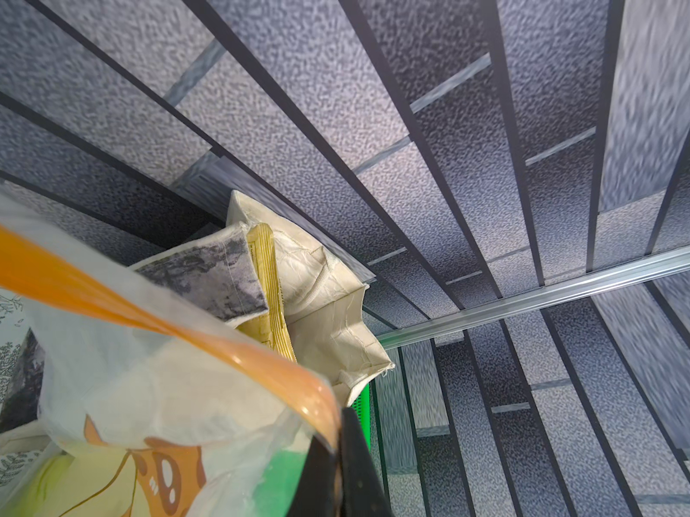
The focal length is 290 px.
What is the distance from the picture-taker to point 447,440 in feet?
2.162

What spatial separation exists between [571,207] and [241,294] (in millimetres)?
477

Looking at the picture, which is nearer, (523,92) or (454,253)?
(523,92)

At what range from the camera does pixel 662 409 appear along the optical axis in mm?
512

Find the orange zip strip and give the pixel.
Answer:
(94, 291)

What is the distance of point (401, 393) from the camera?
2.467ft

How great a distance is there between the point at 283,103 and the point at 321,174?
3.56 inches

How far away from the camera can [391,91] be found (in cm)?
26.8

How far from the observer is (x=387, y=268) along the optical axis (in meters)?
0.533

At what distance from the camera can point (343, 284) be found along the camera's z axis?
466mm

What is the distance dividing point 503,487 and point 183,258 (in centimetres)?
69.3

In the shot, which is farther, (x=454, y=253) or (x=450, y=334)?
(x=450, y=334)

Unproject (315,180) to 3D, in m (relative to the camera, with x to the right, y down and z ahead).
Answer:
(-0.036, -0.086, 0.342)

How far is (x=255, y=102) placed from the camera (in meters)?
0.257

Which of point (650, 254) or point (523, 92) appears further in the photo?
point (650, 254)

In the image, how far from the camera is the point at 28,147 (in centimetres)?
26.0

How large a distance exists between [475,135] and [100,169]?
398 millimetres

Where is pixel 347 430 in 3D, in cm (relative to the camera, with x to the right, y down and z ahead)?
(0.1, 4.5, 8.2)
